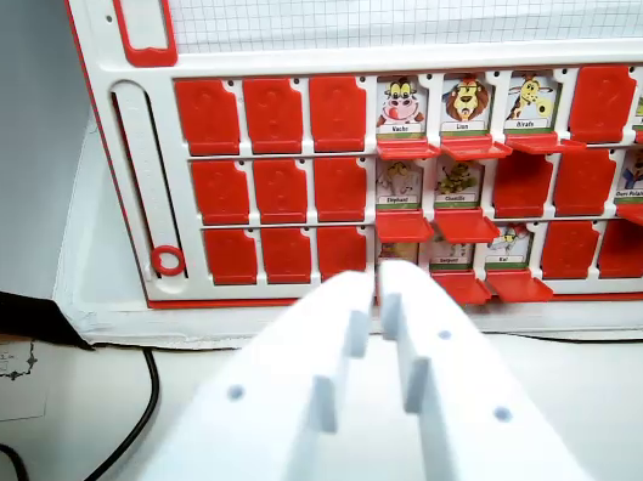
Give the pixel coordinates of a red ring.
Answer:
(167, 259)

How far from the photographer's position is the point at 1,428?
0.255m

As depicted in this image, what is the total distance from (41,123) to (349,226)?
0.200 meters

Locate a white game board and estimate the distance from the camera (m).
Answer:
(427, 16), 0.185 m

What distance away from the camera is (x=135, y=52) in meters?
0.192

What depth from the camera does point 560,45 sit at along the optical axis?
7.40 inches

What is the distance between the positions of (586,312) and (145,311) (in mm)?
266

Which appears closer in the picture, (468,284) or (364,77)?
(364,77)

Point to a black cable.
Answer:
[125, 442]

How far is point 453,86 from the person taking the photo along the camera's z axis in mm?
201

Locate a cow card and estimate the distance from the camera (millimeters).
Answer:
[401,103], 206 millimeters

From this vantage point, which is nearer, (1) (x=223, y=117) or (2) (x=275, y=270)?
(1) (x=223, y=117)

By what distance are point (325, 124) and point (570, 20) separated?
0.118 metres

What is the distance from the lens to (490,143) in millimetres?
204

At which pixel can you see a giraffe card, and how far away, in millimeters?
(530, 101), 202 millimeters

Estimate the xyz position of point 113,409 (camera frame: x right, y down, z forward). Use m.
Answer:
(-0.123, 0.101, 0.256)

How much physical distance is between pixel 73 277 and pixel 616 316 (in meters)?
0.333

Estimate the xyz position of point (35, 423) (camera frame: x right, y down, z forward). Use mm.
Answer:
(-169, 108, 255)

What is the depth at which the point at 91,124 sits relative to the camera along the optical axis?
0.311 meters

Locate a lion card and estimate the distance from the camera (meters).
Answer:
(464, 101), 0.204 meters

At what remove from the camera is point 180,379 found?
0.260 m

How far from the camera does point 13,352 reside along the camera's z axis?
0.882 ft
